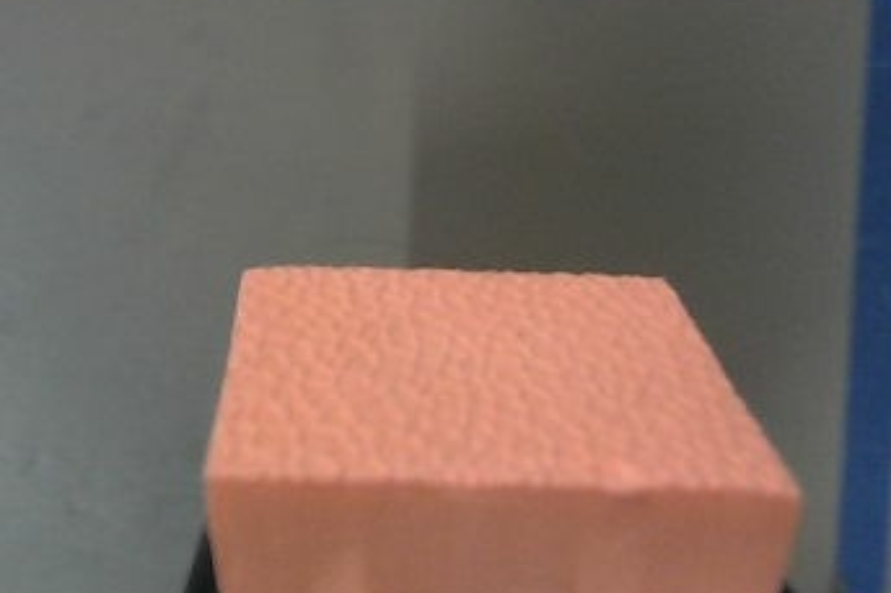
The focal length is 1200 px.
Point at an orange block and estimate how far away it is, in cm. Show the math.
Position in the image: (503, 506)
Edges: (211, 508), (799, 508)
Span in pixels = 799 - 211 = 588 px
True span ~ 5.8 cm
Depth = focal length * true span / span in pixels = 1200 * 5.8 / 588 = 11.8 cm
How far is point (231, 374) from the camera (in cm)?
13.5
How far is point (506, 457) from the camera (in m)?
0.122
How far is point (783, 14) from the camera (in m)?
0.205
